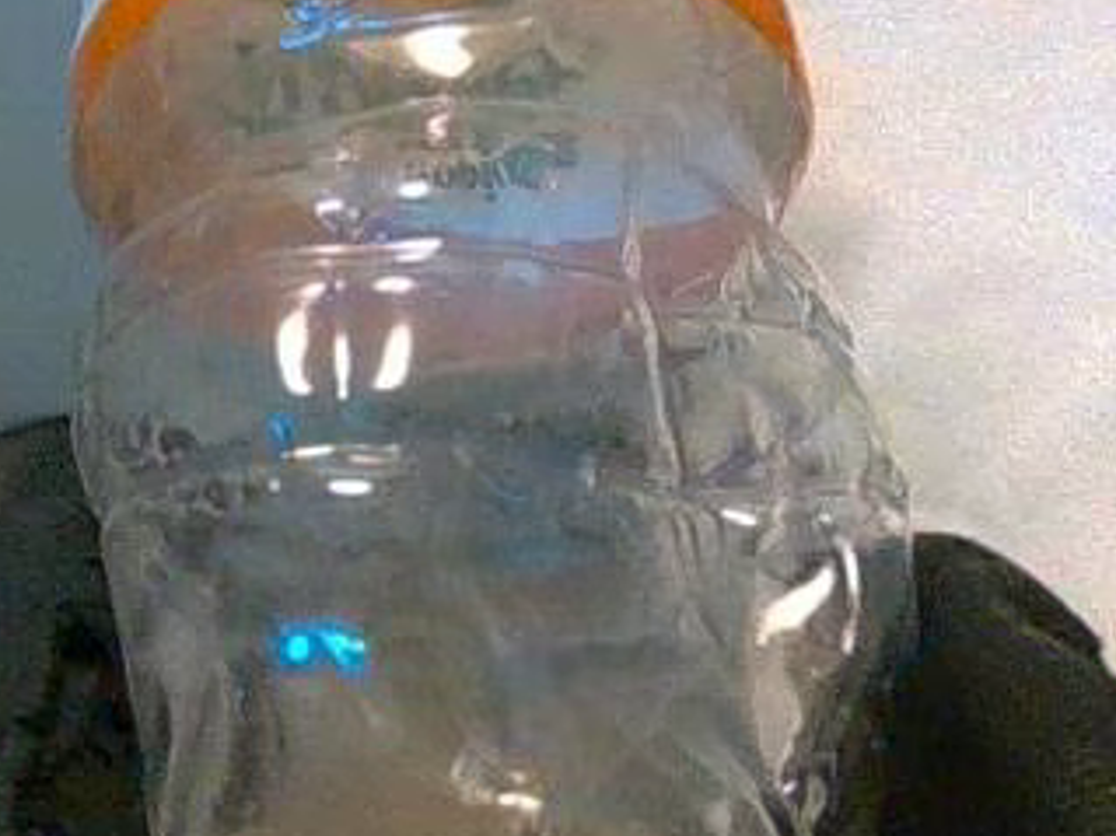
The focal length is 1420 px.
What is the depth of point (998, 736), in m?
0.071
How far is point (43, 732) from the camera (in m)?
0.069
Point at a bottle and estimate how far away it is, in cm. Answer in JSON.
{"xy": [498, 487], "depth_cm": 7.3}
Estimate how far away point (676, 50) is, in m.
0.084
